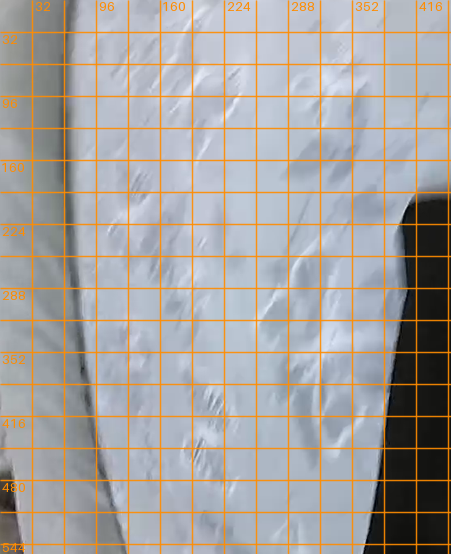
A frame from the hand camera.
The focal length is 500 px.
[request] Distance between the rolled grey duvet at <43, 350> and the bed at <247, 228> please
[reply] 531 millimeters.
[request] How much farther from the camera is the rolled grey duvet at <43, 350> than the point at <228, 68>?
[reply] 394 millimeters.
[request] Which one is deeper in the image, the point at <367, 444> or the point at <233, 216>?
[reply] The point at <233, 216>.
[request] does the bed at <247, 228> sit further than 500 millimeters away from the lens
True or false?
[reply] False.
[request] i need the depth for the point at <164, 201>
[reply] 496 millimeters.
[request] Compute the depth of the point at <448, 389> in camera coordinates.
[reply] 226 millimeters.
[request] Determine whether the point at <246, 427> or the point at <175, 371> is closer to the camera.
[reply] The point at <246, 427>.
